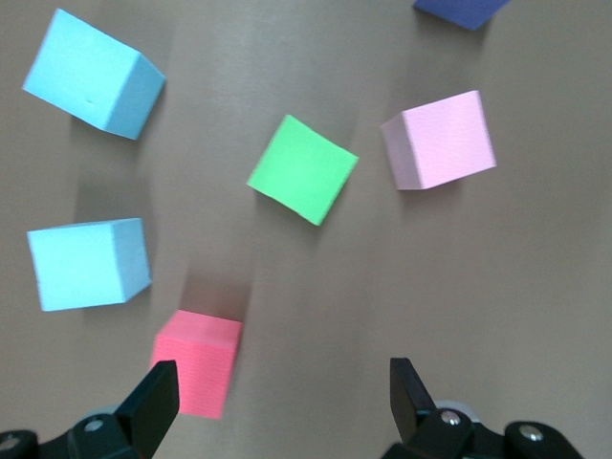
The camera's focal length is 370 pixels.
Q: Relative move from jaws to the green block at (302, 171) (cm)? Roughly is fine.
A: 1 to the right / 9 up / 12 forward
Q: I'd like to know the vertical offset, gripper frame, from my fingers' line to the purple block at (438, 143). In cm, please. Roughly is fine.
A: 11 up
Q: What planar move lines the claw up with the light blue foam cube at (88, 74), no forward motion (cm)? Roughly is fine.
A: 14 to the left / 16 up
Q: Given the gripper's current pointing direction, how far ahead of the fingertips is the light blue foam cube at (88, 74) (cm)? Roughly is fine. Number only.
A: 11
